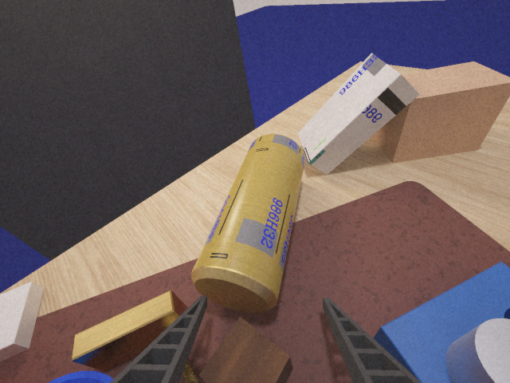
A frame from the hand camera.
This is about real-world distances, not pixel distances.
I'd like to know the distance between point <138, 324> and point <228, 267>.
0.061 m.
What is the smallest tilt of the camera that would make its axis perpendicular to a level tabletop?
46 deg.
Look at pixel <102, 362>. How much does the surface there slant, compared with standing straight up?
0 deg.
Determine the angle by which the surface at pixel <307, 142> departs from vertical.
45 deg.
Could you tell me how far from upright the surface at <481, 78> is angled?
90 deg.
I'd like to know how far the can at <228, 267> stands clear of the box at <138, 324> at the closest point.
0.013 m.
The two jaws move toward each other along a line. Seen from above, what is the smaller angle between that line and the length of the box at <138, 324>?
24 deg.
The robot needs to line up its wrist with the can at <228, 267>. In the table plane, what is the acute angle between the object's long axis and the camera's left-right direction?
75 deg.
